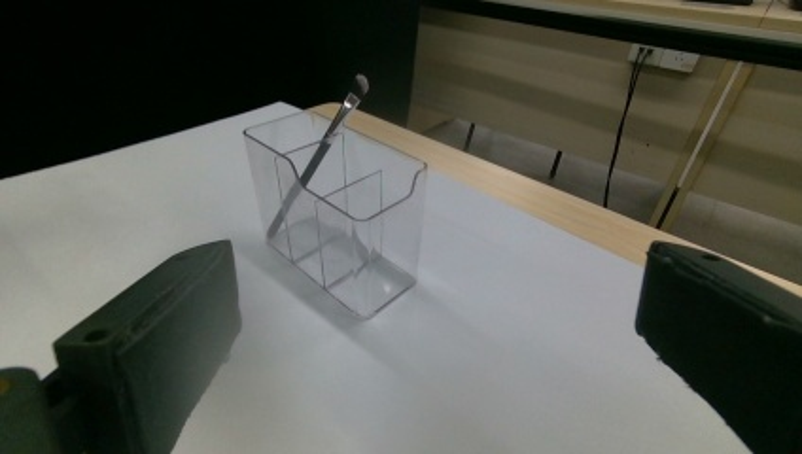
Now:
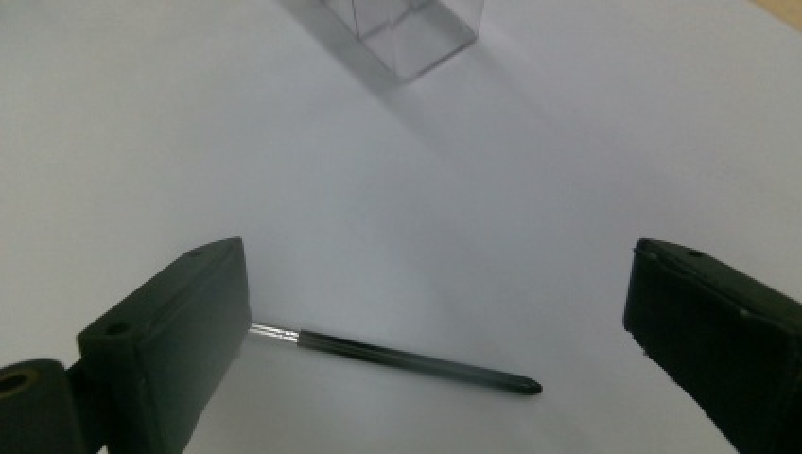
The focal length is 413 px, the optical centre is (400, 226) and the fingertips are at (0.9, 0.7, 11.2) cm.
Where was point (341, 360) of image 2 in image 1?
out of view
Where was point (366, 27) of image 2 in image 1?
[330, 280]
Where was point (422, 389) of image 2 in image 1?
out of view
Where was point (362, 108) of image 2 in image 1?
[331, 343]
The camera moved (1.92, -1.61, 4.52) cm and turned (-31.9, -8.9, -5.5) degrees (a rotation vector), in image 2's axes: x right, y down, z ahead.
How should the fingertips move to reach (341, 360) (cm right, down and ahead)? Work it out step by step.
Match in image 1: out of view, so can't triangulate
Estimated depth ≈ 17.5 cm
Right of the camera = (x − centre x) × depth / focal length = (341 − 400) × 17.5 / 413 = -2.5 cm
Down from the camera = (y − centre y) × depth / focal length = (360 − 226) × 17.5 / 413 = 5.7 cm
Offset = (right, down, depth) − fingertips = (-2.5, 5.7, 17.5) − (0.9, 0.7, 11.2) = (-3.4, 5.0, 6.3) cm
Between the fingers? no
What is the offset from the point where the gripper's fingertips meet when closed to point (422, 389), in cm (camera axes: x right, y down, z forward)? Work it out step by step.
Match in image 1: out of view, so can't triangulate
Estimated depth ≈ 16.9 cm
Right of the camera = (x − centre x) × depth / focal length = (422 − 400) × 16.9 / 413 = 0.9 cm
Down from the camera = (y − centre y) × depth / focal length = (389 − 226) × 16.9 / 413 = 6.7 cm
Offset = (right, down, depth) − fingertips = (0.9, 6.7, 16.9) − (0.9, 0.7, 11.2) = (0.0, 6.0, 5.7) cm
Between the fingers? no
